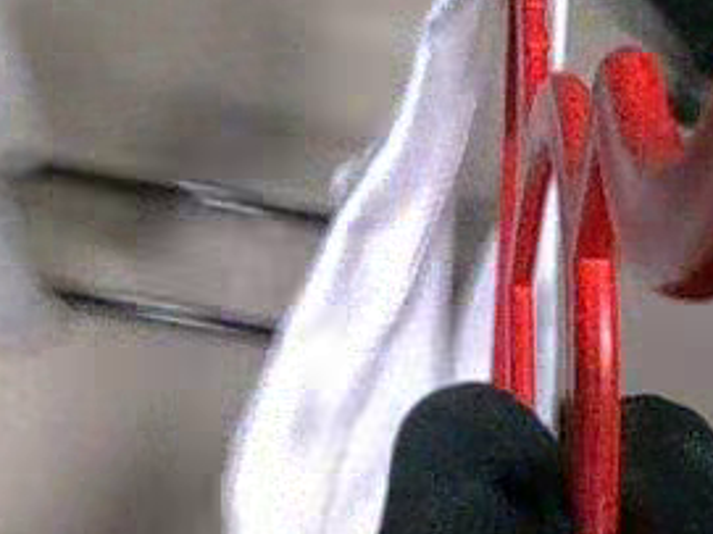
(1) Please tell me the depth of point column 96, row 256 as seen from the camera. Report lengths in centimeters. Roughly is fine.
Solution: About 98 centimeters
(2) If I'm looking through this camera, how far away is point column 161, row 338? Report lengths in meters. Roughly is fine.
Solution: About 0.94 meters
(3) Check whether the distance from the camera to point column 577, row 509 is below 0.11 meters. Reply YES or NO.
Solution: YES
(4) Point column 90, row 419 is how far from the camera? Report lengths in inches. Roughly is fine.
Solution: About 35 inches
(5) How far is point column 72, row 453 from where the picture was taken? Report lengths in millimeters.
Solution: About 885 millimeters
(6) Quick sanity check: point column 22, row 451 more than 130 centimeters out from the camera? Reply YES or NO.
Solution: NO
